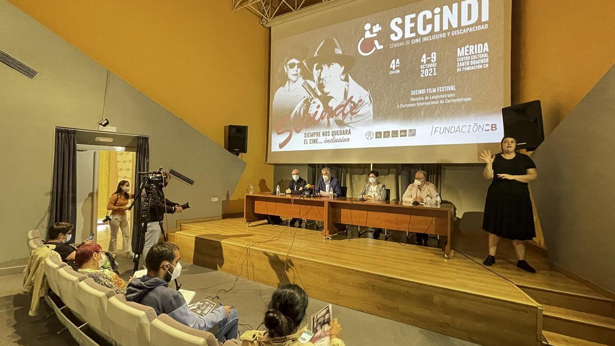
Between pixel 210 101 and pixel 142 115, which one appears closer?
pixel 142 115

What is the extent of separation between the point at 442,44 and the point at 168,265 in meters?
4.87

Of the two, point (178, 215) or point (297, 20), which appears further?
point (297, 20)

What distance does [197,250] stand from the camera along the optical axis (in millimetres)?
4441

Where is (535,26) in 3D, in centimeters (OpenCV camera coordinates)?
(330, -212, 431)

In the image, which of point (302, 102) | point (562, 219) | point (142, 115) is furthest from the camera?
point (302, 102)

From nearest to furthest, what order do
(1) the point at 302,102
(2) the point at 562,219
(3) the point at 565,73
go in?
(2) the point at 562,219 < (3) the point at 565,73 < (1) the point at 302,102

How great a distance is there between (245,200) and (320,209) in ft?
5.15

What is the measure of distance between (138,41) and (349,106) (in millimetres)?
3892

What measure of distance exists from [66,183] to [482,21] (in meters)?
6.34

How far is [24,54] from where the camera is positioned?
3.76 meters

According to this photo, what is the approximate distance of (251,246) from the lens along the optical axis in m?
3.85

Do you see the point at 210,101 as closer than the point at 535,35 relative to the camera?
No

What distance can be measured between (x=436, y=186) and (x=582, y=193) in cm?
246

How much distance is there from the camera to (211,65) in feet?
20.7

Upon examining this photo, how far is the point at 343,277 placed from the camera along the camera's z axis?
3.10 metres

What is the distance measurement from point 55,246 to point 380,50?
5.30 metres

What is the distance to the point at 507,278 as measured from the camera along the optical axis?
286 centimetres

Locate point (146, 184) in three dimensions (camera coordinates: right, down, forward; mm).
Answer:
(-1995, 140, 3686)

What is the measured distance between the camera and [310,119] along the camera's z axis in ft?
20.2

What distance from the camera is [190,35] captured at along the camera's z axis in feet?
19.3

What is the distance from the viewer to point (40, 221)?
12.8ft

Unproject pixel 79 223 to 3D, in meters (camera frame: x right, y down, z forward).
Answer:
(-3.43, 0.76, 4.49)
